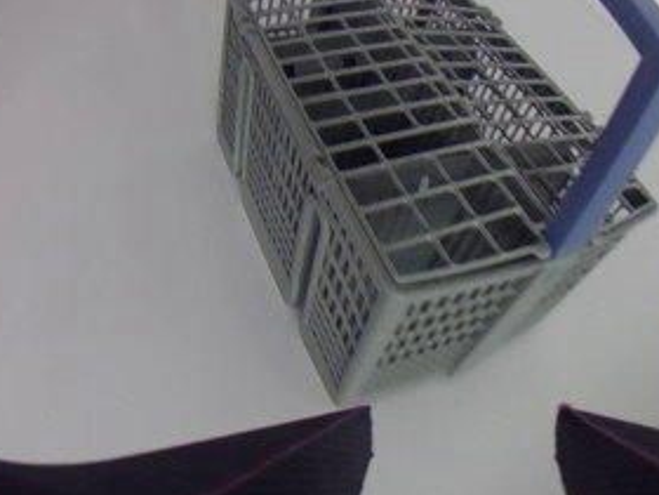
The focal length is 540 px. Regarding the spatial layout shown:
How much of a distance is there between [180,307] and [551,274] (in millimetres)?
190

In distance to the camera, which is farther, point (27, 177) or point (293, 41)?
point (27, 177)

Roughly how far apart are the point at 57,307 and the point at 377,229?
7.62 inches

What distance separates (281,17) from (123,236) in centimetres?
15.0

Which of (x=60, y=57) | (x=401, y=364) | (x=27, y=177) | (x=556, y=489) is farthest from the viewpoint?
(x=60, y=57)

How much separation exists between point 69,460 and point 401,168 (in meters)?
0.204

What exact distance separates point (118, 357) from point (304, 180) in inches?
5.36

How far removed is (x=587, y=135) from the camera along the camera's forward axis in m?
0.236

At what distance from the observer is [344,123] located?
8.13 inches

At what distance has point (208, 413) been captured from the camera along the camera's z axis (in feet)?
0.821

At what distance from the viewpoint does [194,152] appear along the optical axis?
35.0cm

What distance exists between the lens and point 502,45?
27.9 cm

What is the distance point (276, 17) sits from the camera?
0.865 ft

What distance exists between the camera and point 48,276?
10.97 inches

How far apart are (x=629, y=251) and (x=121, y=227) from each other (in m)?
0.361

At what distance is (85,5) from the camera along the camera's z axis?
0.442 meters

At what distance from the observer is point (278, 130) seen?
0.230m

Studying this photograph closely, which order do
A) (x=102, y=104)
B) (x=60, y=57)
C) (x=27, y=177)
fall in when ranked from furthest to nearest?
(x=60, y=57) → (x=102, y=104) → (x=27, y=177)

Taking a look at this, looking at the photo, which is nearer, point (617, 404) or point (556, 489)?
point (556, 489)

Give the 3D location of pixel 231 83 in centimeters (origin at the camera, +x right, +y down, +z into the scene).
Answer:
(-5.8, -9.0, 28.7)

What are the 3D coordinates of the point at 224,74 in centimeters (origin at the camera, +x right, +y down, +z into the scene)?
(-6.4, -9.8, 29.5)

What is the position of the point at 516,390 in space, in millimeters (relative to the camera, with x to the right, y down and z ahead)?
(104, 81, 281)

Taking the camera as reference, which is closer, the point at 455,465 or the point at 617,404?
the point at 455,465
